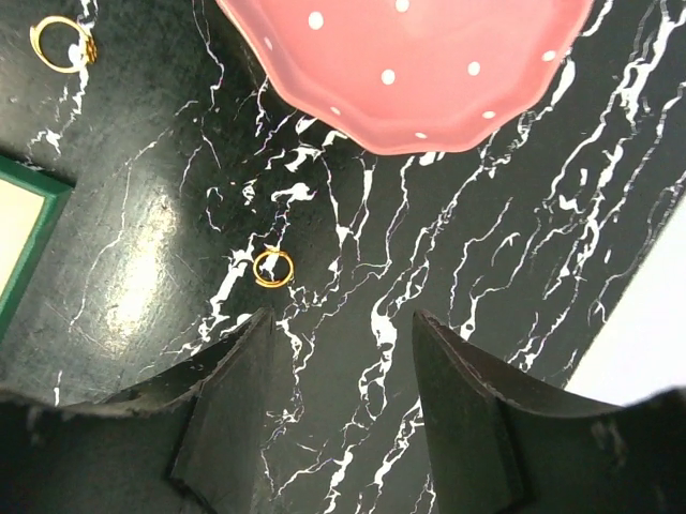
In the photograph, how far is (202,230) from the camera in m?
0.22

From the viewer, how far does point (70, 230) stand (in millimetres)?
197

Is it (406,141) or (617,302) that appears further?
(617,302)

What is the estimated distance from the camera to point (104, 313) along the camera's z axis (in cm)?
21.3

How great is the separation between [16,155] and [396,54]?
0.18m

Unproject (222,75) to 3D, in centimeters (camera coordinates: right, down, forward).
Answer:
(-5.9, -8.8, 19.8)

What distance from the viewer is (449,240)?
0.865 feet

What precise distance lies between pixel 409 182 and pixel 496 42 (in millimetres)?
87

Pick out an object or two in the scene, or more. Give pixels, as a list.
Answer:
- small gold ring (273,267)

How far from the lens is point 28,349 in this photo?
0.21 m

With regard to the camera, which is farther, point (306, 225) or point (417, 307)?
point (417, 307)

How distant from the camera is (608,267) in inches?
12.37

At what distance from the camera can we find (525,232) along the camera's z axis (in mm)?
280

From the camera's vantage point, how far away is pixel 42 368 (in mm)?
212

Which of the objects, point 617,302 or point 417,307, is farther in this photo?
point 617,302

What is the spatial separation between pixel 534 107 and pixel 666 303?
0.21m

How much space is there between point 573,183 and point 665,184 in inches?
3.42

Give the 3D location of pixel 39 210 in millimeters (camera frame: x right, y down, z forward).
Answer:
(-128, -21, 172)
